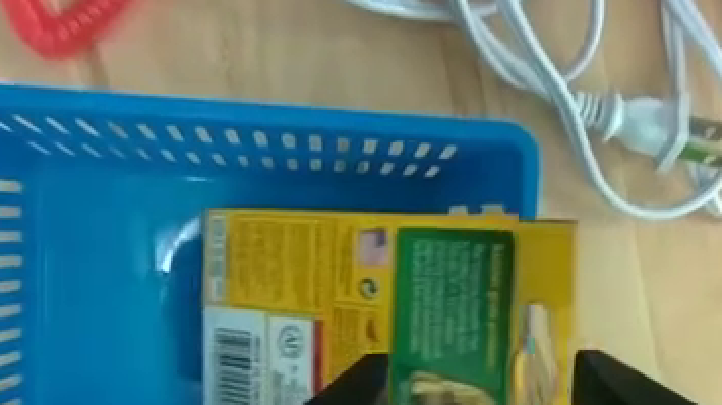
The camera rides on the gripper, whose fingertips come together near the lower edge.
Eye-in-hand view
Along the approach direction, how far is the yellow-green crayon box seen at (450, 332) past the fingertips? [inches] 1.7in
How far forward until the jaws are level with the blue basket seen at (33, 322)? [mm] 86mm
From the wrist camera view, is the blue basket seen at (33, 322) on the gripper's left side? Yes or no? yes
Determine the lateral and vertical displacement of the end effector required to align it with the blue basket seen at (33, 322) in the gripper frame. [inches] left: 5.2in and down: 1.1in
